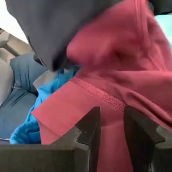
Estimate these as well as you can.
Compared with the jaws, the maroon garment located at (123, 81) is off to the right.
